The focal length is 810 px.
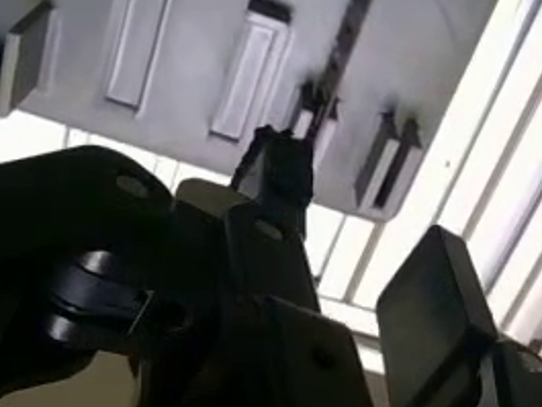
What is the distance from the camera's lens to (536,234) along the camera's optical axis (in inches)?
14.38

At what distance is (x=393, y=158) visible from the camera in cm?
32.6

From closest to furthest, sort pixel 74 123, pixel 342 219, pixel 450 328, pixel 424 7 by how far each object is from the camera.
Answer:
pixel 450 328 < pixel 424 7 < pixel 74 123 < pixel 342 219

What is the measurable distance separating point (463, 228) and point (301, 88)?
0.336ft

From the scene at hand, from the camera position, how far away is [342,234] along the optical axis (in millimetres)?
369

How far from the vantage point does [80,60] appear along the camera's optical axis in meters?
0.327

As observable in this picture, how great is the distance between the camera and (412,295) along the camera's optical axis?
0.143 metres

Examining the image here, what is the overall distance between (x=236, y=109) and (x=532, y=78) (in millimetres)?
123

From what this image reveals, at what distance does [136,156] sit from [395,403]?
0.244 meters

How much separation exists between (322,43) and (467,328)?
0.216 m

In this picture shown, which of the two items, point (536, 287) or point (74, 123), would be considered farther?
point (536, 287)

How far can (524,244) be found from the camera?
0.369m

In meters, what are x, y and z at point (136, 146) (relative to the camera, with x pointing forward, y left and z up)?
(0.345, 0.056, 0.023)

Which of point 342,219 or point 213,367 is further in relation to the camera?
point 342,219

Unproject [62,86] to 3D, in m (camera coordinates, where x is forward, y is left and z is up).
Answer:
(0.332, 0.083, 0.046)

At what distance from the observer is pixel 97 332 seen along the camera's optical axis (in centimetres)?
10.1

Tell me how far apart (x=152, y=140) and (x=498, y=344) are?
24.4cm

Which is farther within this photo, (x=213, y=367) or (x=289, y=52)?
(x=289, y=52)

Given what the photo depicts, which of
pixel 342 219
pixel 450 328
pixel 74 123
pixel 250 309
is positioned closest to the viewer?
pixel 250 309

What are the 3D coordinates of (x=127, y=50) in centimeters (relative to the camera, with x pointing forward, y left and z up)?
(31.9, 5.4, 5.8)

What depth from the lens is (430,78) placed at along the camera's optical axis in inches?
12.79

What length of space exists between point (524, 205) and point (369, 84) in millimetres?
95

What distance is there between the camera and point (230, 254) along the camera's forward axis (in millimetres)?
106
